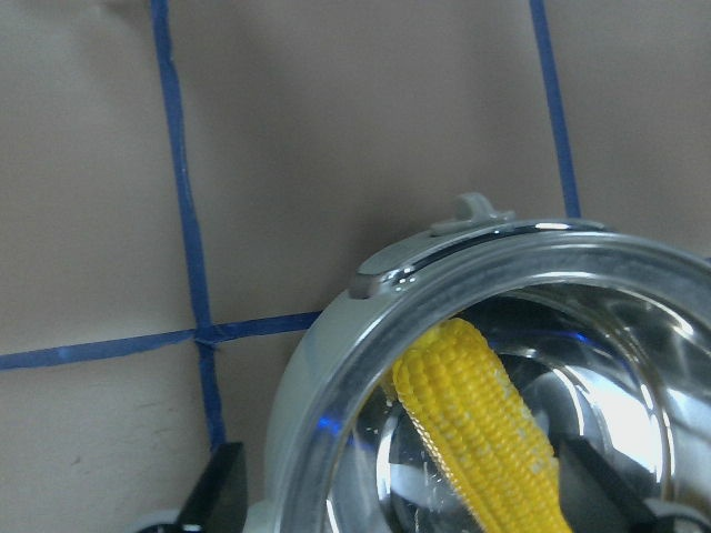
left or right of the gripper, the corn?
right
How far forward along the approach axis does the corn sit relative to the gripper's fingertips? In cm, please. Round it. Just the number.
7
